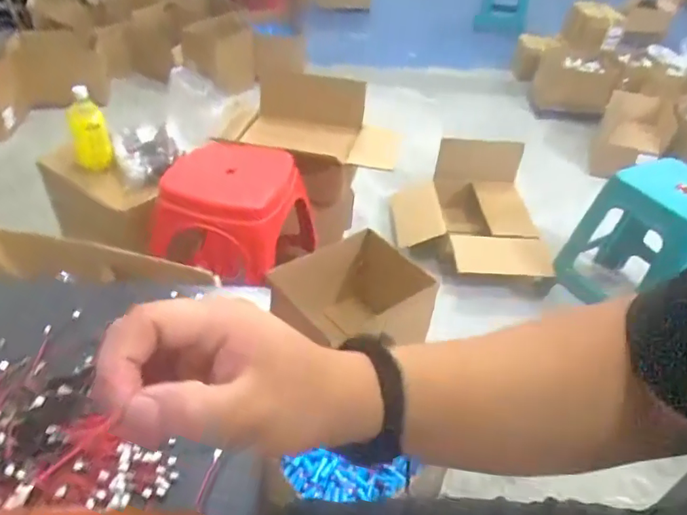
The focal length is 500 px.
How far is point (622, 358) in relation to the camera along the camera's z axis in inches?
13.03

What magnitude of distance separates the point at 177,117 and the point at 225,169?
0.912 feet

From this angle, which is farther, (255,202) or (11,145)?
(11,145)

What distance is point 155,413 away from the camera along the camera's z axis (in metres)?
0.200

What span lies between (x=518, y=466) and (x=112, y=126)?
239.4cm

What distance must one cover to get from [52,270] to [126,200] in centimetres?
24.7

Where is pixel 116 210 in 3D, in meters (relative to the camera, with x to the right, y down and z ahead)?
(-0.516, -0.107, 1.143)

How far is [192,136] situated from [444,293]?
33.01 inches

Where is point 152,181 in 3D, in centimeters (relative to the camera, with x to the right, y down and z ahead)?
(-44.7, -17.9, 117.7)

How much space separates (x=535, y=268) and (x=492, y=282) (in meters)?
0.458

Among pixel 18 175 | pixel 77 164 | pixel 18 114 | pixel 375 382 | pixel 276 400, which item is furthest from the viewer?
pixel 18 114

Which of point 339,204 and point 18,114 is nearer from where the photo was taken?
point 339,204

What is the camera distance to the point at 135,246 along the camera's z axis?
3.945ft

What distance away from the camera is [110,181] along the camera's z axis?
117.1cm

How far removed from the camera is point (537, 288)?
4.931 feet

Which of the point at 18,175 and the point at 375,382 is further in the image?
the point at 18,175

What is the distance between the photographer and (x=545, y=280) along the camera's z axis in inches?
57.52

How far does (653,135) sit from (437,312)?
146.2cm

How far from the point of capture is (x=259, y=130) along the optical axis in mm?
1565

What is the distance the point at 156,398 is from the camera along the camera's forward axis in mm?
201

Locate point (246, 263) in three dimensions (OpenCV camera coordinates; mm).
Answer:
(-230, 15, 1188)

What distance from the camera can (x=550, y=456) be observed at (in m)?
0.330

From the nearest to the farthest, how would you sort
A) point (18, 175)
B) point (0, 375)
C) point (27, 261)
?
point (0, 375) → point (27, 261) → point (18, 175)
